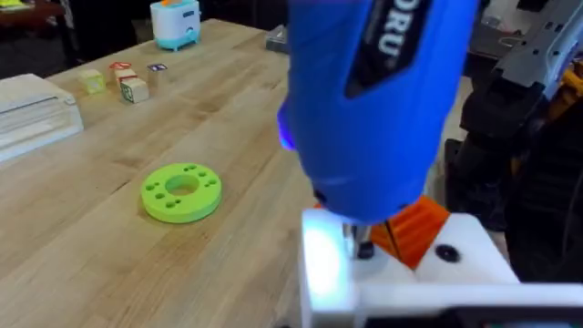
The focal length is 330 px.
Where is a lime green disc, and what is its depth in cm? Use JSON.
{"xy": [183, 186], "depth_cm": 40.1}
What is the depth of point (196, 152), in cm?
46.9
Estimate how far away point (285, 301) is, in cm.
30.6
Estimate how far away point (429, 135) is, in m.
0.077
